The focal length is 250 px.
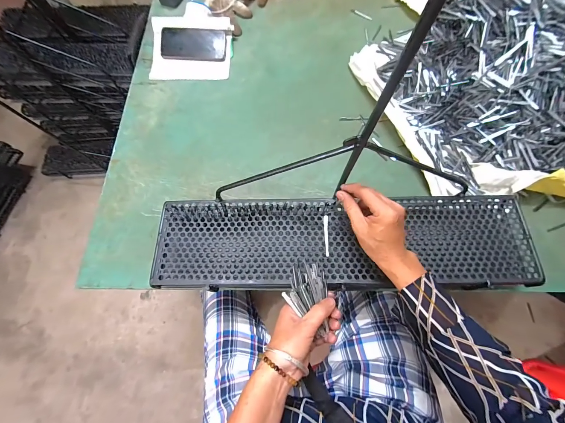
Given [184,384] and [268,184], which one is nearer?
[268,184]

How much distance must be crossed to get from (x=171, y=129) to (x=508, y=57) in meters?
0.750

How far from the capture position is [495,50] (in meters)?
0.551

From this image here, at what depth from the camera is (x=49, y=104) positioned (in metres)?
1.091

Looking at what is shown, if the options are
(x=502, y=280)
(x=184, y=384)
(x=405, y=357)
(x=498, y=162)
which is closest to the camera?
(x=502, y=280)

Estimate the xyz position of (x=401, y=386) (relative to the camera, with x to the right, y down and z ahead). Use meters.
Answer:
(0.196, 0.288, 0.419)

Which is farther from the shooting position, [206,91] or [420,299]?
[206,91]

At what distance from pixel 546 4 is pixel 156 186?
0.897m

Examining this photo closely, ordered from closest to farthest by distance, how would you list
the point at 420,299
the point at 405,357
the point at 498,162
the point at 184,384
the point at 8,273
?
the point at 420,299 → the point at 405,357 → the point at 498,162 → the point at 184,384 → the point at 8,273

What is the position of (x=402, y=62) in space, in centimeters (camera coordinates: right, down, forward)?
(9.1, -11.3, 19.3)

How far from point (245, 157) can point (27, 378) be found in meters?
1.261

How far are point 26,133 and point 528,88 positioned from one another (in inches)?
75.40

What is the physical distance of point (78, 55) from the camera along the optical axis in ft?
3.041

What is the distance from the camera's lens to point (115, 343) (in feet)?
3.284

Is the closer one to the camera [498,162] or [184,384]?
[498,162]

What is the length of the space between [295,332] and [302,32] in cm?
73.1

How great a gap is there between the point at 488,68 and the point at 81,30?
1.305 meters

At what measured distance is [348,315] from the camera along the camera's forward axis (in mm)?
524

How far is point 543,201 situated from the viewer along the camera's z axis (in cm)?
48.9

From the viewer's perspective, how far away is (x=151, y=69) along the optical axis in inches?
25.33

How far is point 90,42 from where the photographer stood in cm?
95.0

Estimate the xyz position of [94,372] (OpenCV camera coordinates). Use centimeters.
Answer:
(-72.7, 62.3, 98.4)

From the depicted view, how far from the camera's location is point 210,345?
502mm
